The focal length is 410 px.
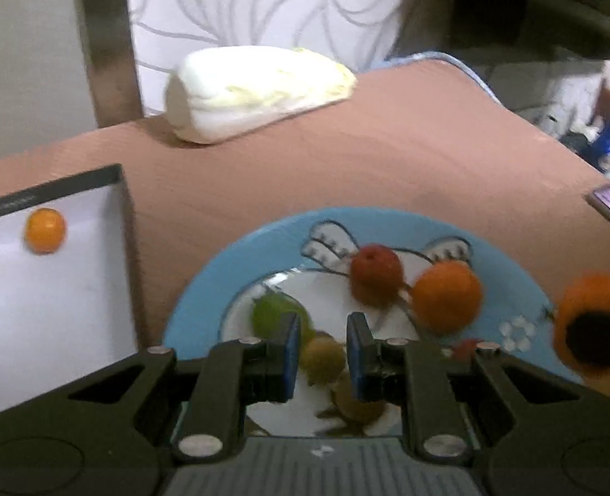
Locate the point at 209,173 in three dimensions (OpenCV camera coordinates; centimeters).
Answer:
(-7.9, -6.0, 33.0)

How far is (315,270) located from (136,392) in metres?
0.171

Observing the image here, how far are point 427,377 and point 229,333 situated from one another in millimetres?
141

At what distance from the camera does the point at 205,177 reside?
326mm

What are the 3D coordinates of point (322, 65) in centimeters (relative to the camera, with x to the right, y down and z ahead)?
(1.7, -18.2, 38.8)

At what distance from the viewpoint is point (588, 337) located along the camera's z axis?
11.4cm

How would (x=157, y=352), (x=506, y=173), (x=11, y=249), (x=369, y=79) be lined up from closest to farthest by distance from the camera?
(x=157, y=352) → (x=11, y=249) → (x=506, y=173) → (x=369, y=79)

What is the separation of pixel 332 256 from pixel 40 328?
7.40 inches

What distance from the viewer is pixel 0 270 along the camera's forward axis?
0.796 feet

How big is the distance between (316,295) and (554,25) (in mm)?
803

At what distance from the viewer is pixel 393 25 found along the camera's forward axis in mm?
588

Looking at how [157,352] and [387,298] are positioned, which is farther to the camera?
[387,298]

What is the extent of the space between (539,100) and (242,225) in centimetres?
97.7

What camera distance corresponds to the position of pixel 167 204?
0.990ft

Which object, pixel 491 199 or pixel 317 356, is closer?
pixel 317 356

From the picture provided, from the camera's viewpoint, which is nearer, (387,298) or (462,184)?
(387,298)

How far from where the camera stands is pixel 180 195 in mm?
310

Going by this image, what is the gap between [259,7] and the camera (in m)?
0.481

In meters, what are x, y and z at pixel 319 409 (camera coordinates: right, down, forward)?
(0.007, 0.077, 0.187)

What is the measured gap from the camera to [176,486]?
0.053 meters

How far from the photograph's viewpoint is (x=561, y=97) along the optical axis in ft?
3.197

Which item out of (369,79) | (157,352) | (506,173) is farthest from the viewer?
(369,79)

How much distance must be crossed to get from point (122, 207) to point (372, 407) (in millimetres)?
180
